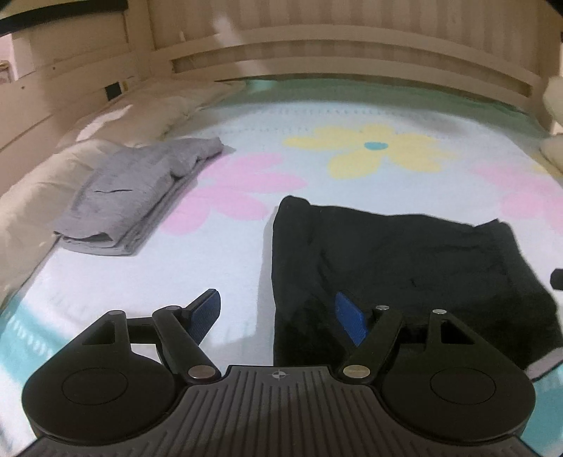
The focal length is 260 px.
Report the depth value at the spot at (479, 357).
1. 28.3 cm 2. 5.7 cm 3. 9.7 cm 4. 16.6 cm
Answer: 2
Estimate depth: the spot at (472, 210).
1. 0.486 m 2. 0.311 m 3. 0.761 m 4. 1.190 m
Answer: 2
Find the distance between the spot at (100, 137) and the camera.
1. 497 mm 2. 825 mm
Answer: 1
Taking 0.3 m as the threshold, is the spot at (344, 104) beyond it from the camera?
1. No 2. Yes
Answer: 2
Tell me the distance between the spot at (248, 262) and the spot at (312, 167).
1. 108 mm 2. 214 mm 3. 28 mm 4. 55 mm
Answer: 2
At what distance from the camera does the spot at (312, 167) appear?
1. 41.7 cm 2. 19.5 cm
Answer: 1
